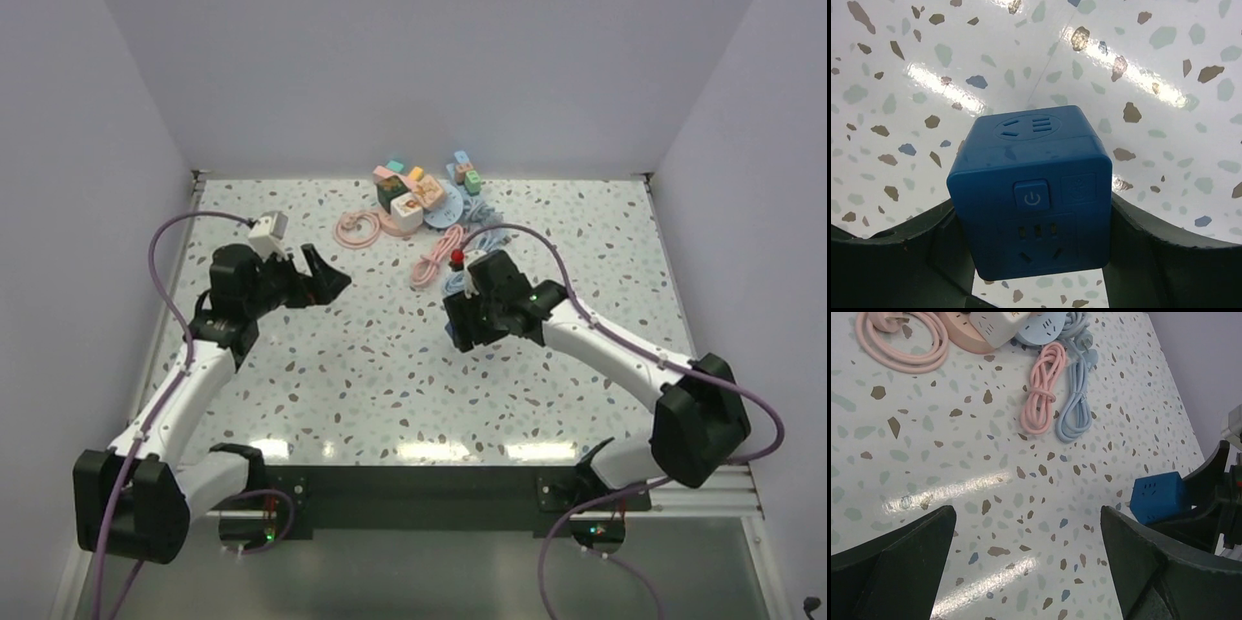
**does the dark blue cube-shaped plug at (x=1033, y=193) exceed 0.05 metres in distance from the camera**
yes

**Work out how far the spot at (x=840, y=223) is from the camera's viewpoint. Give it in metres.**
0.295 metres

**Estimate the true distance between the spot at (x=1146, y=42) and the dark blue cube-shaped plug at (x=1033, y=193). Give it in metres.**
0.182 metres

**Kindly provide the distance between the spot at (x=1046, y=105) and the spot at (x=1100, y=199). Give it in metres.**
0.151 metres

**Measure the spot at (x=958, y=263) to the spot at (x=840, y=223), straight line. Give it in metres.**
0.286 metres

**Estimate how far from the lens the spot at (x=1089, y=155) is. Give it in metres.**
0.087 metres

